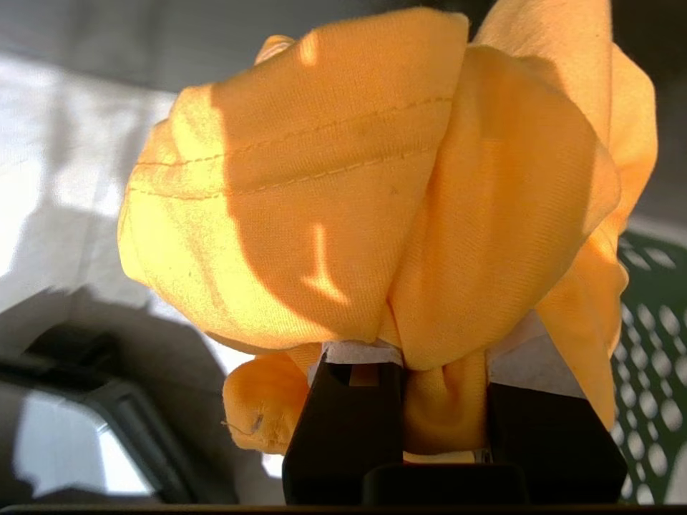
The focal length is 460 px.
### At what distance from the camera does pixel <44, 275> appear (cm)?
65.2 centimetres

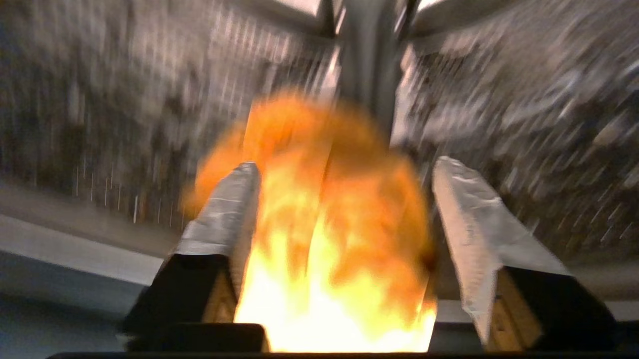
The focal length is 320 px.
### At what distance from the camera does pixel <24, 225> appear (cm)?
17.9 centimetres

